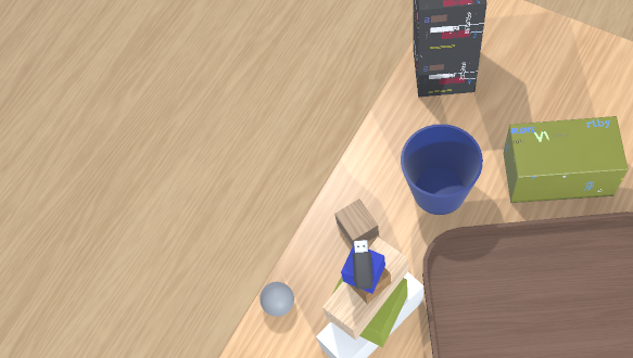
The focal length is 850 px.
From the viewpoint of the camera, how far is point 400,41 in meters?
2.119

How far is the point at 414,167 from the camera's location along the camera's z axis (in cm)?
102.0

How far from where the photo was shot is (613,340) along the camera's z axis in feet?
3.112

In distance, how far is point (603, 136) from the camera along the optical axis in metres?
0.965

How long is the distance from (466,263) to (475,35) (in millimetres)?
263

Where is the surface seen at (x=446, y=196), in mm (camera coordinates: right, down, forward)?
(143, 19, 943)

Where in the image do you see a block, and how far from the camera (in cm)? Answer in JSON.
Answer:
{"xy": [353, 305], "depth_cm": 82.6}

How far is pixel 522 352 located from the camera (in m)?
0.953

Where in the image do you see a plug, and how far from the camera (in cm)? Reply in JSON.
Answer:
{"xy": [362, 266], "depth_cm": 76.6}

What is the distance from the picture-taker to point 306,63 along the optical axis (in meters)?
2.121

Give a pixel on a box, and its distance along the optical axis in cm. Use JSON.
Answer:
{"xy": [564, 160], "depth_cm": 95.8}

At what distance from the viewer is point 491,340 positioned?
3.154ft

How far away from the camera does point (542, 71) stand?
1093mm

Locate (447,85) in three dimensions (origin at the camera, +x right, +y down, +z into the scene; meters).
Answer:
(0.165, -0.118, 1.070)
